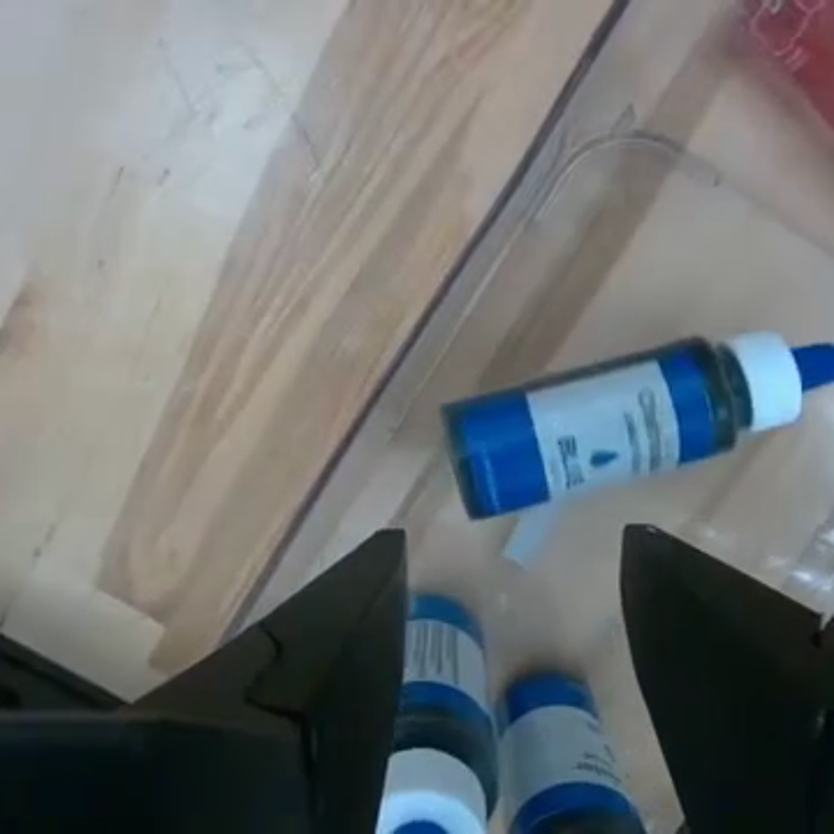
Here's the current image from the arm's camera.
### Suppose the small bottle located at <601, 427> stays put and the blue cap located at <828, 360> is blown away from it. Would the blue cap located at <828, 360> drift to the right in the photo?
yes

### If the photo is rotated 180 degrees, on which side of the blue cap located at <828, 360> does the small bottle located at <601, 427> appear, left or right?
right

